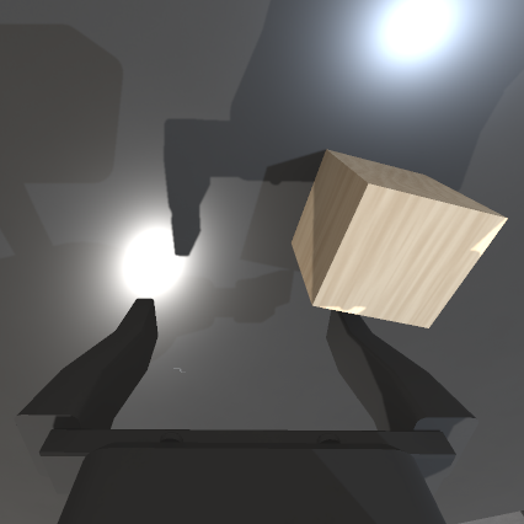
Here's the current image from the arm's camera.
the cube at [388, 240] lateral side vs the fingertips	Right.
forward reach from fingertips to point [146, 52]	2.7 cm.
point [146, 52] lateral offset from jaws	Left 3.2 cm.
